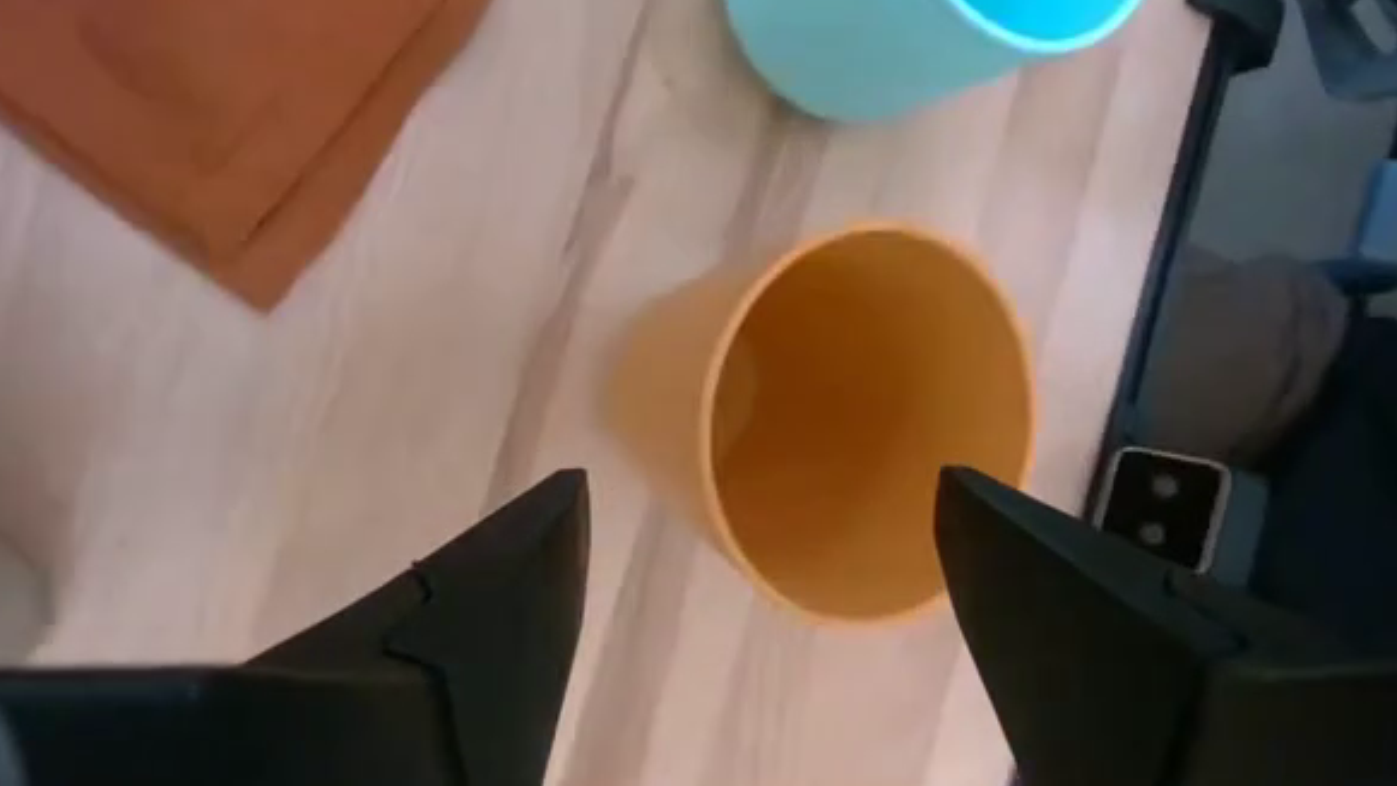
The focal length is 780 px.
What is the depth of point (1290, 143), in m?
1.451
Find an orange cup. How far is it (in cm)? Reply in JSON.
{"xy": [825, 373], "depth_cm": 21.3}
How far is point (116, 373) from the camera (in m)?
0.185
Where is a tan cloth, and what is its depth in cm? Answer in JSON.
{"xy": [212, 63], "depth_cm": 18.2}
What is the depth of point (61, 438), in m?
0.181
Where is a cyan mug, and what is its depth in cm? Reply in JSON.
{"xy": [886, 18], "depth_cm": 18.1}
